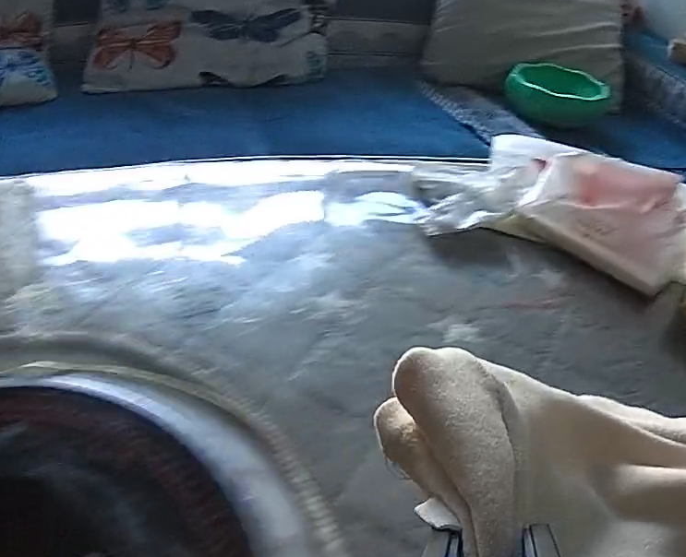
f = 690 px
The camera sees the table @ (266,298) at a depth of 397 mm.
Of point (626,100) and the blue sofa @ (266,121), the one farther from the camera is point (626,100).
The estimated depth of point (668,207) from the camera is 426 mm.
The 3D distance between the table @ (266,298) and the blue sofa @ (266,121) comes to 1116 mm.
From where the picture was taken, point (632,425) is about 179 mm away.
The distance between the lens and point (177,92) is 1550 mm.
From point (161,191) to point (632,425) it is 392 mm.
